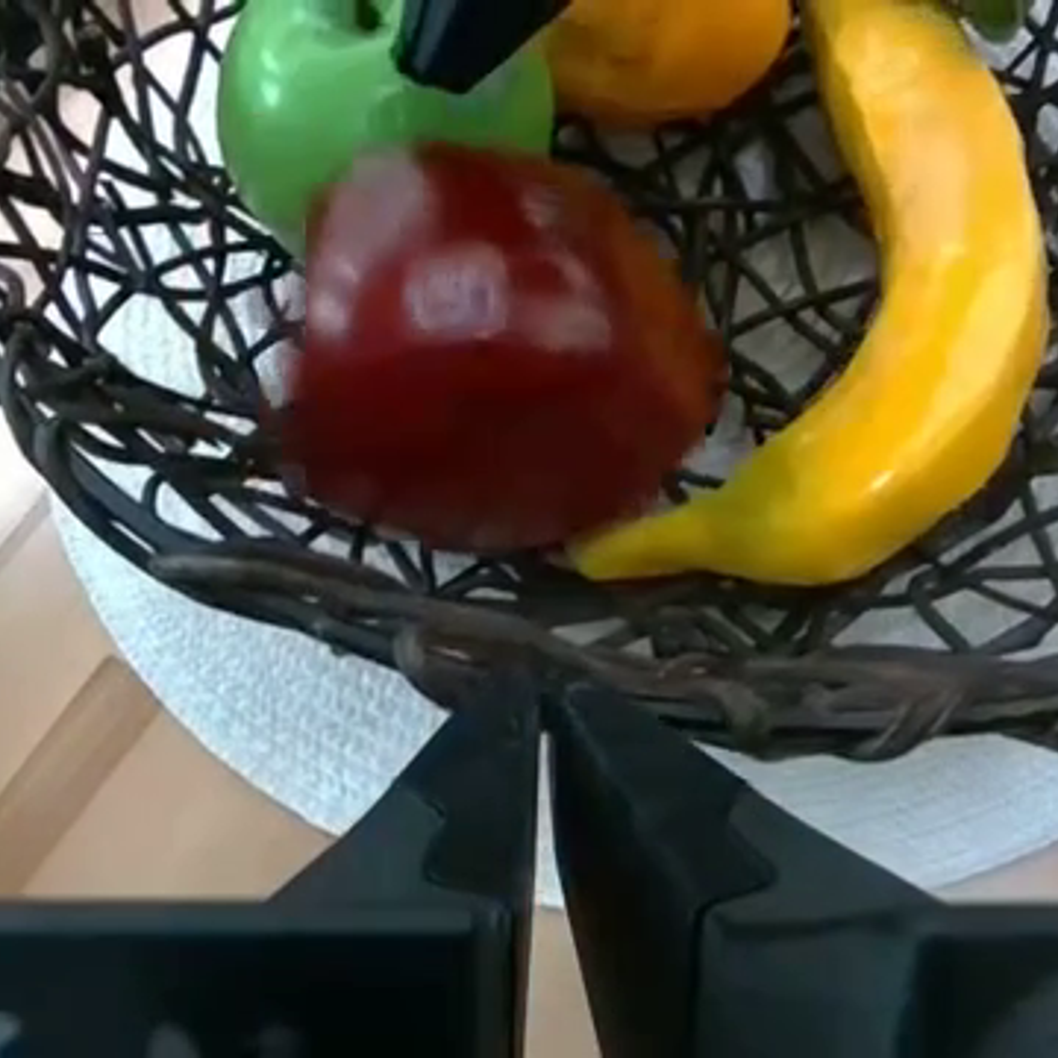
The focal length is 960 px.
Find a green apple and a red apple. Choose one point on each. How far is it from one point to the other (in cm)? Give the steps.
Green apple: at (318, 101), depth ≈ 20.2 cm
Red apple: at (509, 368), depth ≈ 15.8 cm
Offset across the image ≈ 7.5 cm
Depth offset = 20.2 − 15.8 = 4.4 cm
Straight-line distance = √(offset across the image² + depth offset²) = √(7.5² + 4.4²) = 8.7 cm
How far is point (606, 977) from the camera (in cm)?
8.3
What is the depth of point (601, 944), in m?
0.084
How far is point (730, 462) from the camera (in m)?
0.231
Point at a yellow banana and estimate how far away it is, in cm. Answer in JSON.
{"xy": [853, 480], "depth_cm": 18.4}
